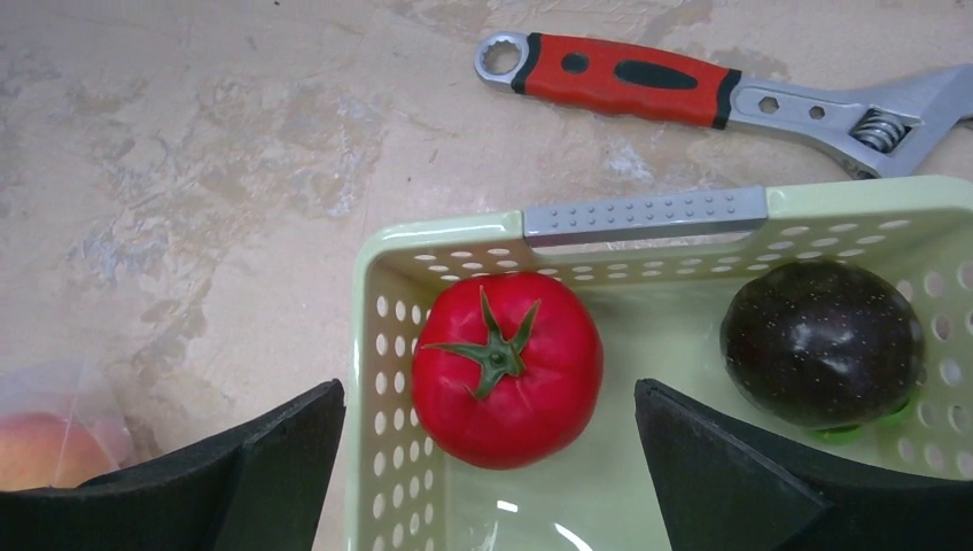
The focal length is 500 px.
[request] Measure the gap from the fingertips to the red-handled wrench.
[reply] The gap is 20.9 cm.
